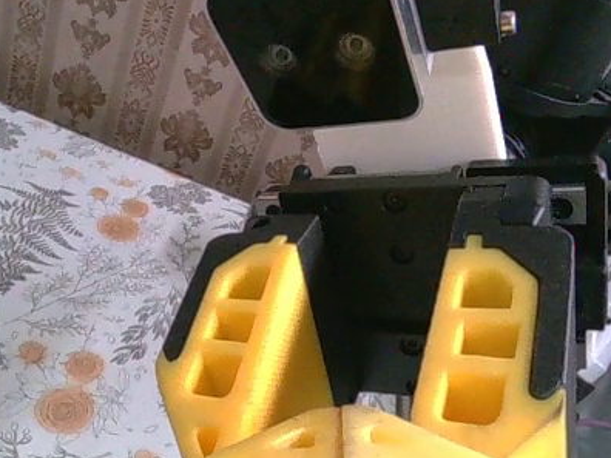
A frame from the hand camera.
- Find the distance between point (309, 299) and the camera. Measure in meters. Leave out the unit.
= 0.151
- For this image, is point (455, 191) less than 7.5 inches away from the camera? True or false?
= True.
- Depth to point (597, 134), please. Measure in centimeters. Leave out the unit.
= 23.3
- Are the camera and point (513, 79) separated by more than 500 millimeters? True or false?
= False.
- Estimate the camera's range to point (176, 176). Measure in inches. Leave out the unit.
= 28.2
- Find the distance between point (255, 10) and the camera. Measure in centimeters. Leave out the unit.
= 12.8
